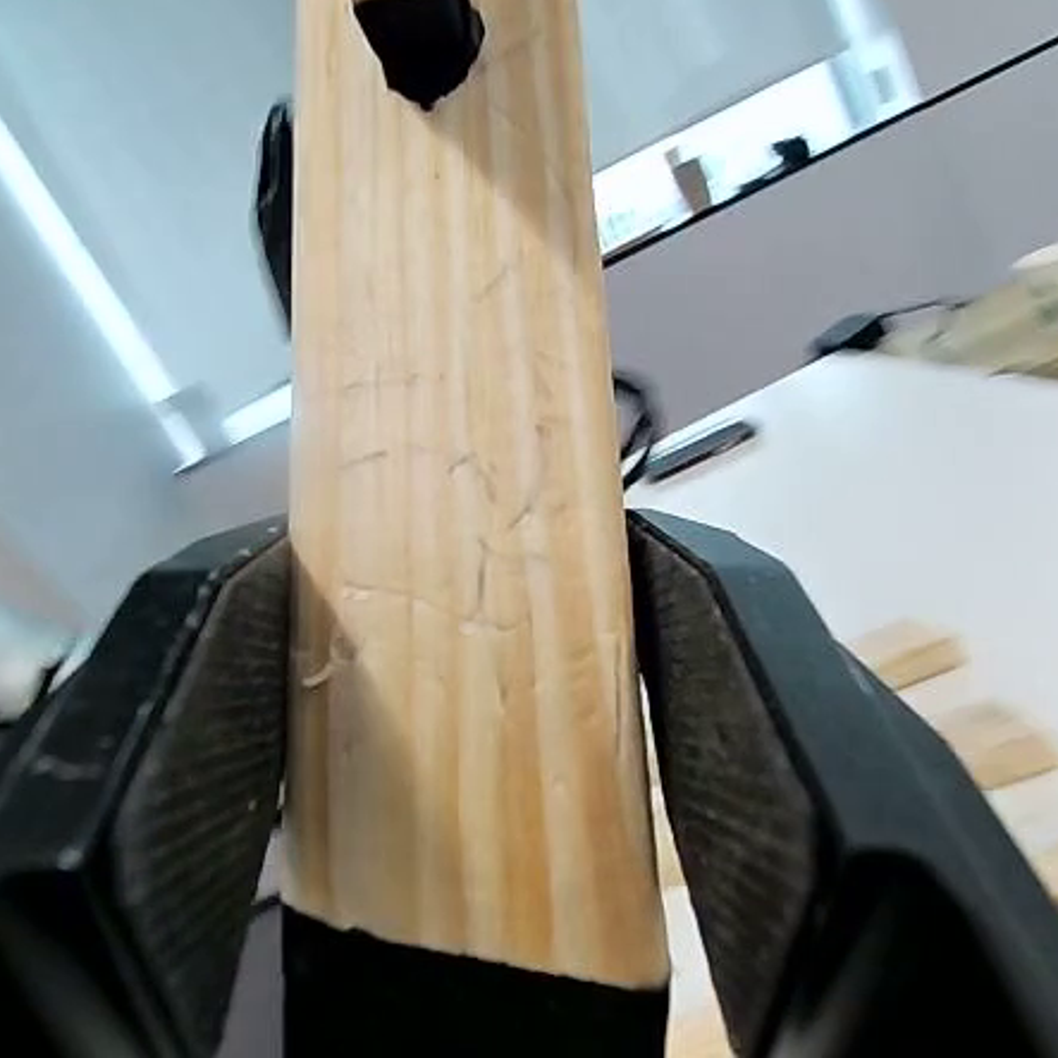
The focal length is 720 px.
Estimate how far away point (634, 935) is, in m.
0.073
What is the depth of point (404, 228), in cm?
9.3
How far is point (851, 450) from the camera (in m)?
0.682
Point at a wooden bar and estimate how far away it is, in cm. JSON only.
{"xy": [469, 817], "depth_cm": 7.6}
